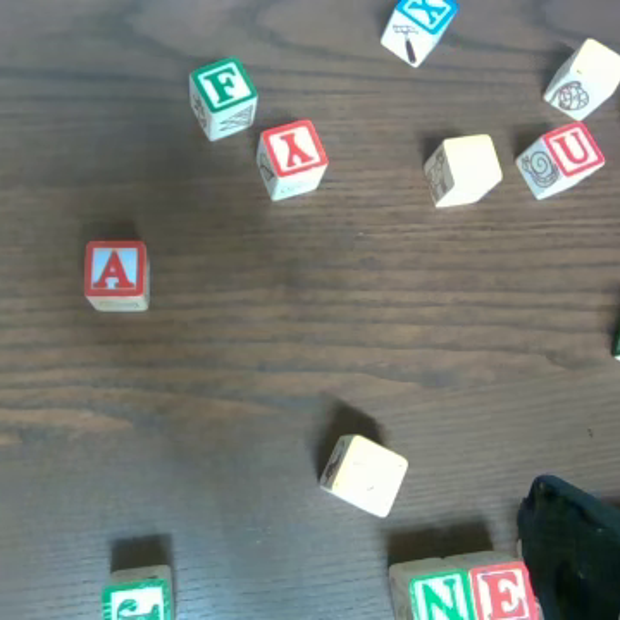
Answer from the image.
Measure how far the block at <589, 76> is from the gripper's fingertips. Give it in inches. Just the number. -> 15
